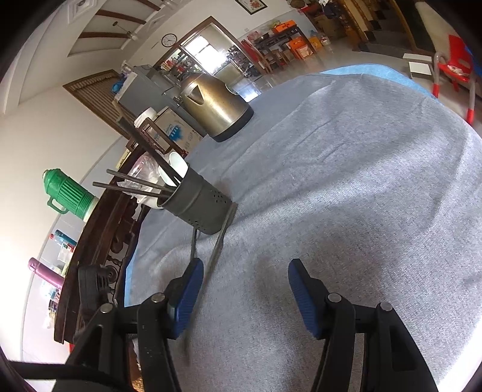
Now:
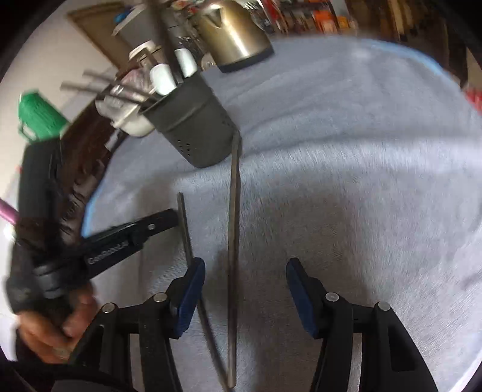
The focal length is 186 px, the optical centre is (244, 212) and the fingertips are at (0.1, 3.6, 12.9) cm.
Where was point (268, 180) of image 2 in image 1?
[252, 238]
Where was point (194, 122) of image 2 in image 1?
[196, 206]
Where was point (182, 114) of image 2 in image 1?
[186, 204]
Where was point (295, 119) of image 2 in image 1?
[268, 185]
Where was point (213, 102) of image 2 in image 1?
[206, 187]
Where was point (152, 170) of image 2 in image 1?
[178, 237]
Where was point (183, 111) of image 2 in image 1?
[187, 202]
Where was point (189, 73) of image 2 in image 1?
[184, 172]
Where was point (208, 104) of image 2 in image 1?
[203, 190]
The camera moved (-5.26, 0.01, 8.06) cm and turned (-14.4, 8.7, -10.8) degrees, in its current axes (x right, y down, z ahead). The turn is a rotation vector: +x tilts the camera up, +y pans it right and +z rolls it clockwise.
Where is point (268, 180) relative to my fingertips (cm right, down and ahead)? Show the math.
Match in image 1: (252, 238)
Lens distortion: small
Corrected for the turn = (252, 238) rotated by (14.4, -8.7, 10.8) degrees = (223, 190)
Shift in x = 223 − 268 = -45 px
Pixels from centre = 223 − 244 = -21 px
Depth = (focal length × move right − pixels from centre × move ahead) / shift = (186 × (-5.26) − (-21) × 8.06) / (-45) = (-978.36 − (-169.26)) / (-45) = -809.1 / (-45) = 18.0 cm
Right of the camera = (x − centre x) × depth / focal length = (268 − 244) × 18.0 / 186 = 2.3 cm
Down from the camera = (y − centre y) × depth / focal length = (180 − 212) × 18.0 / 186 = -3.1 cm
From the fingertips = (right, down, depth) − fingertips = (2.3, -3.1, 18.0) − (0.1, 3.6, 12.9) = (2.2, -6.7, 5.1) cm
If I closed now, would that point be between the fingertips? no
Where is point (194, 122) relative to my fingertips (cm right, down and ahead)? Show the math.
Match in image 1: (196, 206)
Lens distortion: too large to triangulate
Depth ≈ 16.7 cm
Right of the camera ≈ -5.0 cm
Down from the camera ≈ -9.1 cm
From the fingertips = (right, down, depth) − fingertips = (-5.0, -9.1, 16.7) − (0.1, 3.6, 12.9) = (-5.1, -12.7, 3.8) cm
If I closed now, would that point be between the fingertips? no
